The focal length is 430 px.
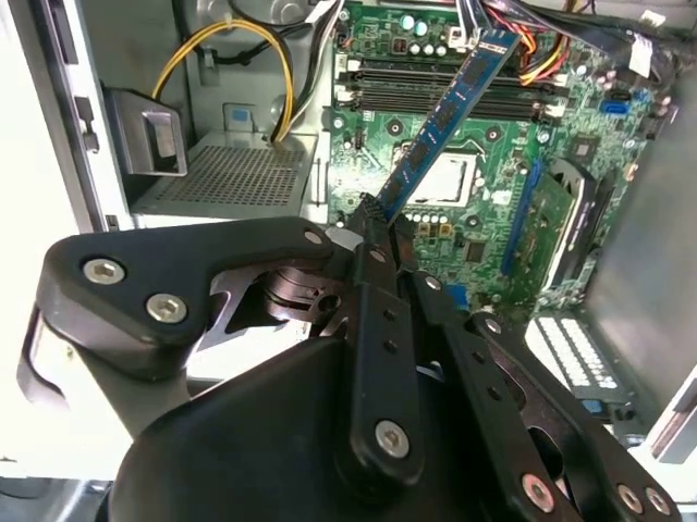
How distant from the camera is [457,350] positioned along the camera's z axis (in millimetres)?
93

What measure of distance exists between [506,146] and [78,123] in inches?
11.10

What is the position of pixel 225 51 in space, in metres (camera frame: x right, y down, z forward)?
(-0.087, -0.150, 0.310)

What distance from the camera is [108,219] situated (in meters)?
0.205

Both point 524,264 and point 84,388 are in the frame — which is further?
point 524,264

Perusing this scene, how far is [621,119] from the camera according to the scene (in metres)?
0.316

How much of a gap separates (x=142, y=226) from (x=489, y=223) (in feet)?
0.888

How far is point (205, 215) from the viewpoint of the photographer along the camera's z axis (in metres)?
0.216

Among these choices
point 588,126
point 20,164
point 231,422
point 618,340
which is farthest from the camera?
point 618,340

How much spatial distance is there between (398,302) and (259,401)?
4.3 cm

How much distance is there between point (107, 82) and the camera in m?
0.196

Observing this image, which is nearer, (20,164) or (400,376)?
(400,376)

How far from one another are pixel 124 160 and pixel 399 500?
191 millimetres

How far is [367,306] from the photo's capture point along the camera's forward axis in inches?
3.62

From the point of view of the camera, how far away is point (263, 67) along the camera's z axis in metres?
0.315

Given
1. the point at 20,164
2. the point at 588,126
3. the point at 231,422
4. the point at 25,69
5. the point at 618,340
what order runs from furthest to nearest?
the point at 618,340, the point at 588,126, the point at 20,164, the point at 25,69, the point at 231,422

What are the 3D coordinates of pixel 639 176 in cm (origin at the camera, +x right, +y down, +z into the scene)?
(23.1, -6.5, 33.6)

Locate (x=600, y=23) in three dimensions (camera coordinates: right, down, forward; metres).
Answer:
(0.135, -0.125, 0.226)

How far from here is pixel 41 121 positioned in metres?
0.171

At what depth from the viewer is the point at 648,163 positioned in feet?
1.074

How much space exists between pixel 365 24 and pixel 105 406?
0.961 ft

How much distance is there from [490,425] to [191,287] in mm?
58
